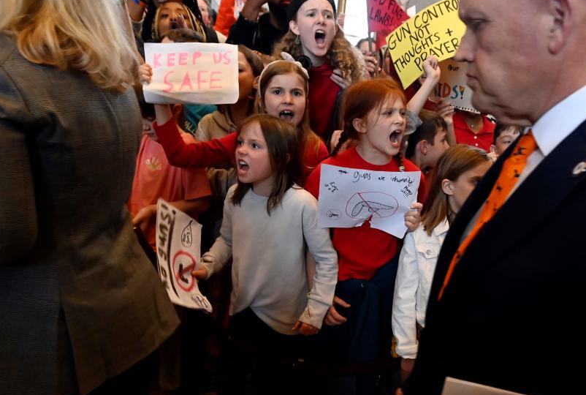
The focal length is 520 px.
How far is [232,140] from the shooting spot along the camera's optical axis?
230cm

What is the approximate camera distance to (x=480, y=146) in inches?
110

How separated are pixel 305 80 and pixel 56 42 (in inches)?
57.0

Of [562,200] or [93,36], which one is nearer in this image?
[562,200]

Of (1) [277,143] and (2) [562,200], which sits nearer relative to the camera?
(2) [562,200]

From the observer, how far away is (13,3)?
3.43ft

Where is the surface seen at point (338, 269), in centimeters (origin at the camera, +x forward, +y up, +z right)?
(204, -28, 18)

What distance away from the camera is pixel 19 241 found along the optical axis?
1.04 m

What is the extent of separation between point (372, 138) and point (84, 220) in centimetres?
119

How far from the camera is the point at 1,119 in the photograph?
0.98 metres

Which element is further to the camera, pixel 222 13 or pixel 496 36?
pixel 222 13

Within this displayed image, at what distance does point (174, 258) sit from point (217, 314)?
637 millimetres

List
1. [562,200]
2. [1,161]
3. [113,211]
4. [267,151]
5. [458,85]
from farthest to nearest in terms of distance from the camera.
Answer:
[458,85], [267,151], [113,211], [1,161], [562,200]

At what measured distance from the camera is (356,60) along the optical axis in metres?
2.75

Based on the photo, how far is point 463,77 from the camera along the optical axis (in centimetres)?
270

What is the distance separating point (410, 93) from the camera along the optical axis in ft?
10.1

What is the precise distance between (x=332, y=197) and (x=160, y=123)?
75cm

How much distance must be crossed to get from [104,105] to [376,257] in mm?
1234

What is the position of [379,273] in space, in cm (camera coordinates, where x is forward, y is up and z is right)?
(204, -30, 34)

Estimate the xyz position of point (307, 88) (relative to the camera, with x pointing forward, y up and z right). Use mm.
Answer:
(2376, 503, 65)

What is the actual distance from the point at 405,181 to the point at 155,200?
41.9 inches

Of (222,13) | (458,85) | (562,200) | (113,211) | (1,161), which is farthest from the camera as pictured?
(222,13)

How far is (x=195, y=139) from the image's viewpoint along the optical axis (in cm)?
252
